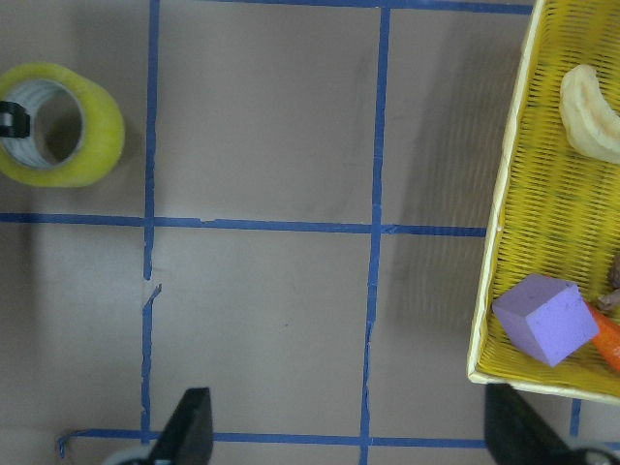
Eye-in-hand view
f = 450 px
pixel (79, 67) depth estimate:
472 mm
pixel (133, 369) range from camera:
496 mm
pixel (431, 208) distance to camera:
487 mm
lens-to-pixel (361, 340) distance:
496 mm
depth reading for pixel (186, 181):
481 mm
